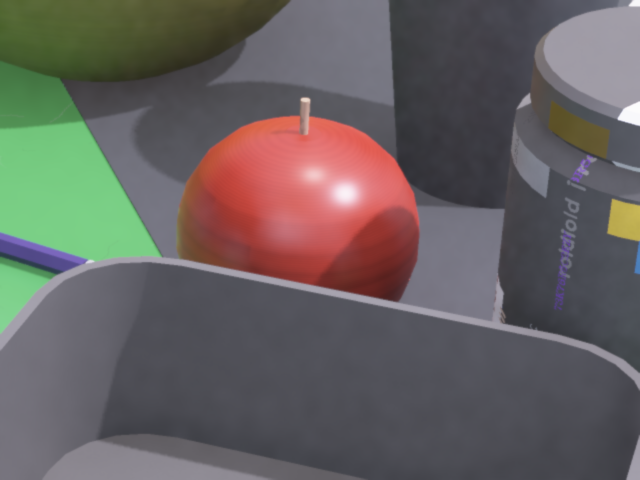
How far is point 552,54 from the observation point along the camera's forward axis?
1.702ft

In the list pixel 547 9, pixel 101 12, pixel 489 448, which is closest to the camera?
pixel 489 448

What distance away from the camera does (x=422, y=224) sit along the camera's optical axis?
2.194 ft

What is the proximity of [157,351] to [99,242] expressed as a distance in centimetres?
11.4

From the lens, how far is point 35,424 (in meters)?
0.522

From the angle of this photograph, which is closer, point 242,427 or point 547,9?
point 242,427

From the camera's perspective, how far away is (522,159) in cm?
52.1

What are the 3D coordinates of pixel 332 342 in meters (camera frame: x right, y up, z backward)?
(0.003, -0.026, -0.526)

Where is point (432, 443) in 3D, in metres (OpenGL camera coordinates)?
(0.028, -0.051, -0.531)

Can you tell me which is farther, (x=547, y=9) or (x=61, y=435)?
(x=547, y=9)

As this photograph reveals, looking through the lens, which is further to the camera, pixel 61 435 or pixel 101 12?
pixel 101 12

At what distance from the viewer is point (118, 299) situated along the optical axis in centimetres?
53.3

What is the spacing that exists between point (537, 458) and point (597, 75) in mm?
96

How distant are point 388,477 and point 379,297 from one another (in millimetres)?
58

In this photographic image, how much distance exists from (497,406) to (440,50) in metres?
0.166

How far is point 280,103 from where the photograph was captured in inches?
29.12

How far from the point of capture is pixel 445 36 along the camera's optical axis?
649 millimetres

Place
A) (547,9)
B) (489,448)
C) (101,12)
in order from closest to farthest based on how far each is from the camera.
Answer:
(489,448) < (547,9) < (101,12)

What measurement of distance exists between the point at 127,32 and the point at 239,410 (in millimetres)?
195

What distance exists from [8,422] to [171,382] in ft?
0.183

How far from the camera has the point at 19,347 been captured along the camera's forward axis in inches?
19.74

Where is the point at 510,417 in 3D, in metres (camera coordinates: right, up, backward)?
(0.047, -0.044, -0.521)

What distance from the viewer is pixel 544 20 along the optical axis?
64.0 centimetres
